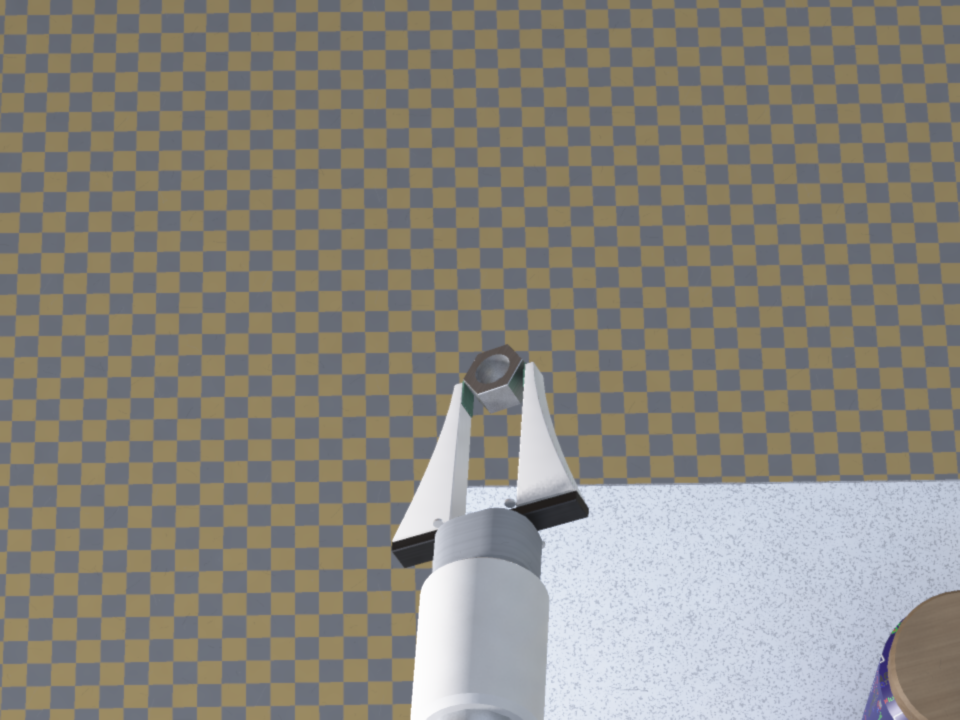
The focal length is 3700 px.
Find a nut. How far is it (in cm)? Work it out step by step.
Location: (492, 370)
Opposite edges: (487, 351), (506, 408)
Apparent size = sqrt((506 - 487)**2 + (408 - 351)**2) = 60 px
Real size ~ 2.8 cm
Depth = focal length * real size / apparent size = 3700 * 2.8 / 60 = 172.7 cm
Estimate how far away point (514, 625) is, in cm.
152.5
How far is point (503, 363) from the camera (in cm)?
165.7
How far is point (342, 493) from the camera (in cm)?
274.4
